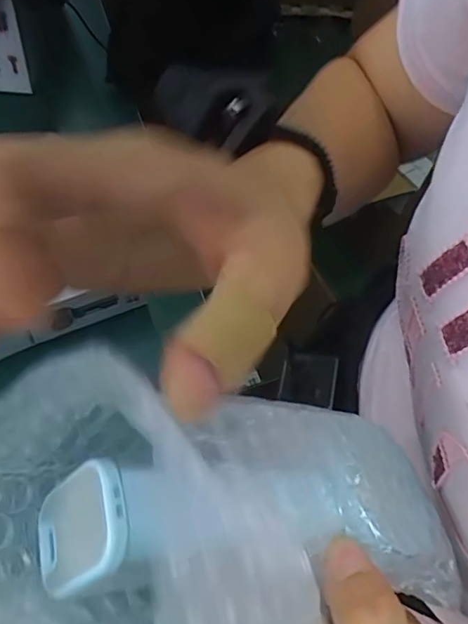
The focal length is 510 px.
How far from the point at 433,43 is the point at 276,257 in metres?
0.210

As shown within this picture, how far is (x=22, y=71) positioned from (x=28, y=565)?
0.839 meters

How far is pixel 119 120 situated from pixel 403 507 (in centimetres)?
95.5

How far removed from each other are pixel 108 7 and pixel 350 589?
77.2 cm

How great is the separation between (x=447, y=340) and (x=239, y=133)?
0.418 ft

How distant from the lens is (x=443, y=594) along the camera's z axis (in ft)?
0.673

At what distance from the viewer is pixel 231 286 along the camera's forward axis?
0.142 meters

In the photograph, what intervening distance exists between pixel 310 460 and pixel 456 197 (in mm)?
123

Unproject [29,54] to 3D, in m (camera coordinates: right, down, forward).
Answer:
(-0.323, -0.406, 0.805)

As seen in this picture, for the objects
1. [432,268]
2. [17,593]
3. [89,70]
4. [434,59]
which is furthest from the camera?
[89,70]

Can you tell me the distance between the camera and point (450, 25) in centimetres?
27.2

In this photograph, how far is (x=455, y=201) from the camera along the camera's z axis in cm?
21.4

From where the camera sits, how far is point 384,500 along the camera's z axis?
0.636 ft

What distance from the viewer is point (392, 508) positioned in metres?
0.194

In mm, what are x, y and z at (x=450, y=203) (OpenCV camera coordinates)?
(90, -45, 216)

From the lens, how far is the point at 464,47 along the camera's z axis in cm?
26.9

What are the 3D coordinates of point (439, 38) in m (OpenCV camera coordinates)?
(0.111, -0.148, 0.280)

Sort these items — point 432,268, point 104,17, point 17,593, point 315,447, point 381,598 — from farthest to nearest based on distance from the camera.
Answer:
point 104,17, point 432,268, point 315,447, point 381,598, point 17,593

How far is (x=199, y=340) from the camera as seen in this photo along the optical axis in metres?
0.128

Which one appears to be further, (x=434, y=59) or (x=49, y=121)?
(x=49, y=121)

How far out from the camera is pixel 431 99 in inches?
12.32

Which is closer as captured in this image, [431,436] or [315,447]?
[315,447]

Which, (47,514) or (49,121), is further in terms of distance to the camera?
(49,121)
